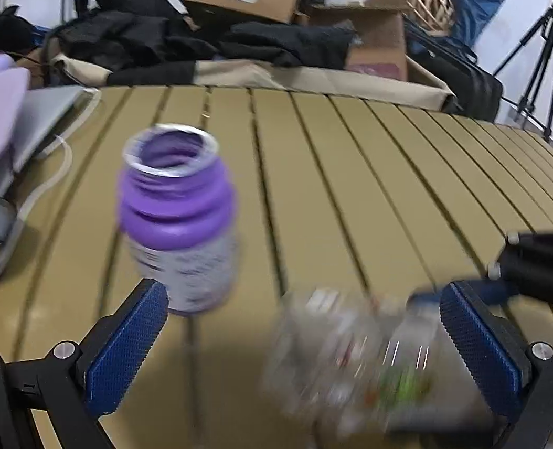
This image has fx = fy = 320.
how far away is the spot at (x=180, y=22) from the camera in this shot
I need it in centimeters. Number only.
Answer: 62.8
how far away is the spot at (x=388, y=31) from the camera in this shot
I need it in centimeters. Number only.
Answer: 54.3
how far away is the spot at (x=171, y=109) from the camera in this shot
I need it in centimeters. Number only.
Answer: 36.5
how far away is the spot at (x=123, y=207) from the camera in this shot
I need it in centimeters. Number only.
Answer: 14.1
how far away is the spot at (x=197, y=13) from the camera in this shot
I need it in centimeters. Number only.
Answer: 53.8
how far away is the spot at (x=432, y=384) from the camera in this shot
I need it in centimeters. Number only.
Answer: 11.5
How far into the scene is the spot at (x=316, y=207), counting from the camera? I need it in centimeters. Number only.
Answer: 27.1
